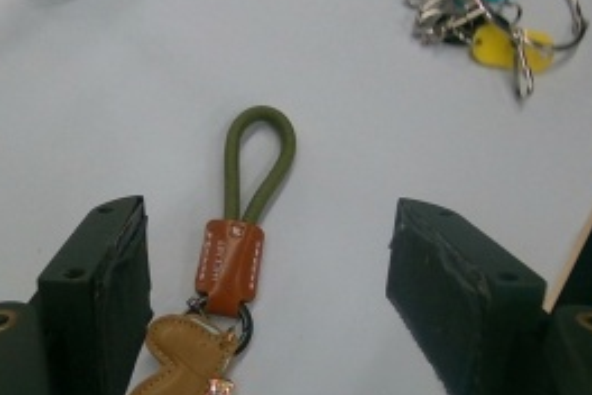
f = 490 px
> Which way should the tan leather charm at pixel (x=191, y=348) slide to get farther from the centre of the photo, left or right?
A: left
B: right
A: left
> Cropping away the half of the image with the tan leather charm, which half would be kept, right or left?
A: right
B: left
A: right
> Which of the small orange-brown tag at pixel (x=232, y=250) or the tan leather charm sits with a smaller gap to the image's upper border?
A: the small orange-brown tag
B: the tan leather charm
A: the small orange-brown tag
